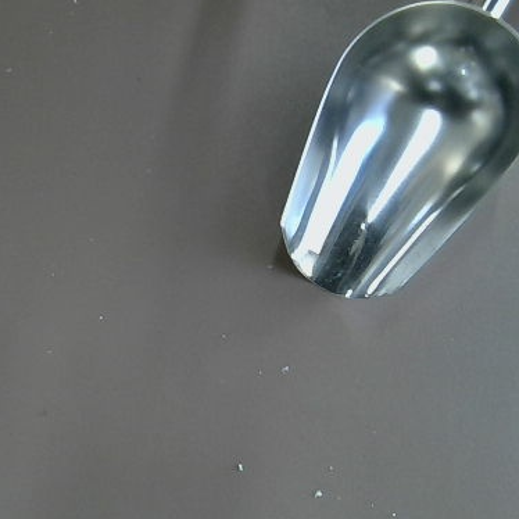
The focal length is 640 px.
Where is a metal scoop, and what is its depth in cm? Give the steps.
Pixel: (429, 108)
Endpoints: (298, 266), (500, 19)
Apparent span = √((500 − 298)² + (266 − 19)²) = 319 px
Real span ≈ 14.6 cm
Distance from the camera = focal length × real span ÷ apparent span = 640 × 14.6 ÷ 319 = 29.3 cm
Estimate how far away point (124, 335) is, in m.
0.339
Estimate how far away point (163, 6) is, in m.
0.371
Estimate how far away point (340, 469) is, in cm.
31.8
